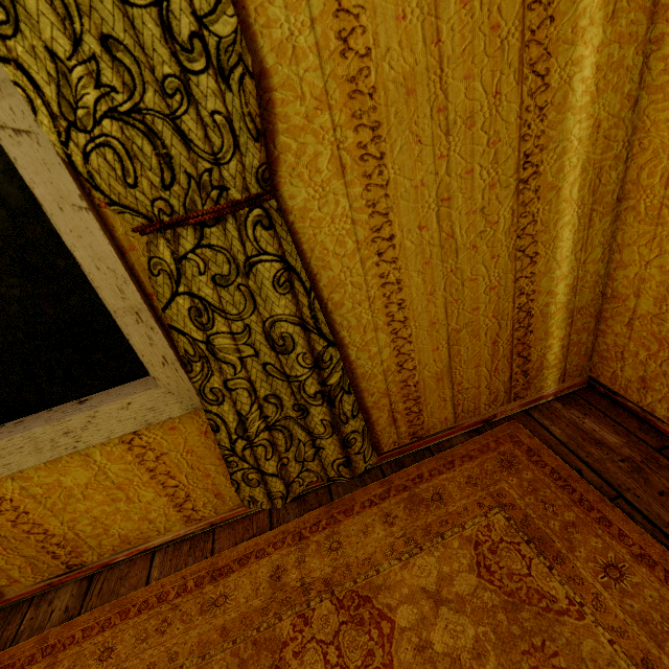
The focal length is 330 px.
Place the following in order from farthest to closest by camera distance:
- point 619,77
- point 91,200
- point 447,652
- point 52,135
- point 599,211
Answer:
1. point 599,211
2. point 619,77
3. point 447,652
4. point 91,200
5. point 52,135

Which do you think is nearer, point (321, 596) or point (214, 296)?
point (214, 296)

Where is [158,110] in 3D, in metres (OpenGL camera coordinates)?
(-0.35, 0.45, -0.66)

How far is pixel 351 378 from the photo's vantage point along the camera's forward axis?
1203mm

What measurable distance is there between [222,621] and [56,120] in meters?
1.40

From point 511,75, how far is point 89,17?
0.95 meters

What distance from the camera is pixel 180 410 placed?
1063mm

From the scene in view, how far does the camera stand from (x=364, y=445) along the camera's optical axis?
4.01ft

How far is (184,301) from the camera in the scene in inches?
32.5

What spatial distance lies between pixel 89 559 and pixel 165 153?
1.51 meters

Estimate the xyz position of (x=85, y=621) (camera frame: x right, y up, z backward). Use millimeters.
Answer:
(-871, -1003, -1169)

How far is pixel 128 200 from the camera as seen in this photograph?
717mm

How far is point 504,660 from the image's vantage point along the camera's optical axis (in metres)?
0.85

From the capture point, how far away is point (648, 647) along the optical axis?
810mm

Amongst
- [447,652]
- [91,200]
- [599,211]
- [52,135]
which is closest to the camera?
[52,135]

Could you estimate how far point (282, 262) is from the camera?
865 mm

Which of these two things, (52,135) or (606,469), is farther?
(606,469)

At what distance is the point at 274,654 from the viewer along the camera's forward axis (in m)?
0.97

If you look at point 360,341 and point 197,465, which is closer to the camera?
point 360,341

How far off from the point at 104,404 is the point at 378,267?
0.95 metres

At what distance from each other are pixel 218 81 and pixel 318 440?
3.29 feet

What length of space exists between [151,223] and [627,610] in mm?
1537

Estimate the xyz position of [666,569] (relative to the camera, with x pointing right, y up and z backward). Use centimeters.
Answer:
(92, -65, -92)
